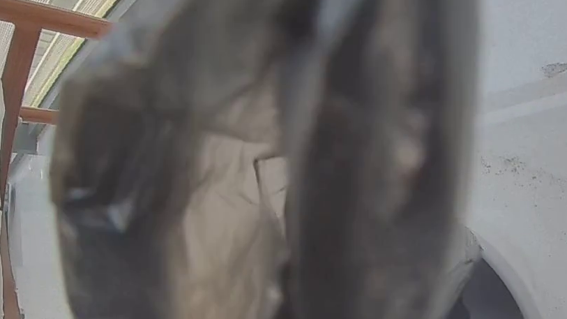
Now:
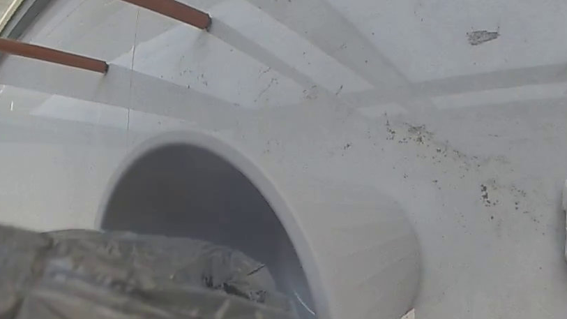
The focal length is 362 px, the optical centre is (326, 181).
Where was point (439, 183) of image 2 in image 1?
[539, 207]
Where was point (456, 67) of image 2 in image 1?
[537, 99]
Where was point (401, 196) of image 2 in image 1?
[504, 224]
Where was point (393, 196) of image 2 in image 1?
[497, 225]
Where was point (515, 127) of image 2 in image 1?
out of view
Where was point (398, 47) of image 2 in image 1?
[479, 86]
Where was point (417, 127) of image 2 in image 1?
[510, 158]
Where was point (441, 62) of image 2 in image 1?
[522, 96]
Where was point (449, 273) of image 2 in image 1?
[559, 287]
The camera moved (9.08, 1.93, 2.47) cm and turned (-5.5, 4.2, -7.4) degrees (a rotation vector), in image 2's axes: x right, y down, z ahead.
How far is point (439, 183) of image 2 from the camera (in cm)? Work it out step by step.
Match in image 1: (539, 207)
Lens distortion: too large to triangulate
Estimated depth ≈ 36.7 cm
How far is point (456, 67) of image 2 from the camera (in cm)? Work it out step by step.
Match in image 1: (537, 99)
Lens distortion: too large to triangulate
Estimated depth ≈ 36.0 cm
